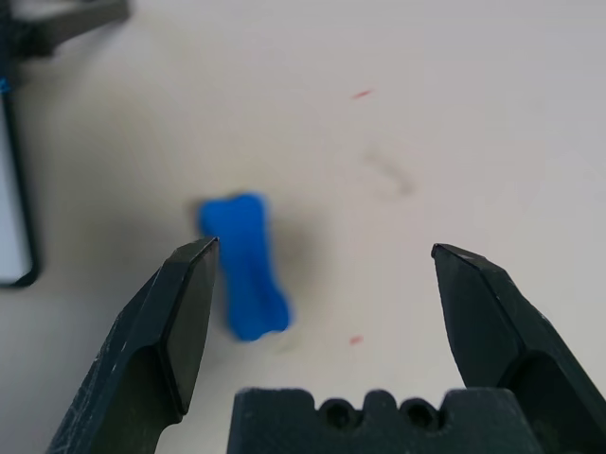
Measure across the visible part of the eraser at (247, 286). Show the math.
Actual size ~ 6.9 cm
Edge pixels: (228, 197), (259, 337)
Size in the image = sqrt((259 - 228)**2 + (337 - 197)**2) = 143 px
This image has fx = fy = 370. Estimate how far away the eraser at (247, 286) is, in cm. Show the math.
Depth = focal length * actual size / size in the image = 370 * 6.9 / 143 = 17.9 cm
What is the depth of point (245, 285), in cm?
17.8
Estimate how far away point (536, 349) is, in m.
0.075
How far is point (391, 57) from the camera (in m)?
0.217
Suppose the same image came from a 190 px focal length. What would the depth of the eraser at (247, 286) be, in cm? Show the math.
Depth = focal length * actual size / size in the image = 190 * 6.9 / 143 = 9.2 cm
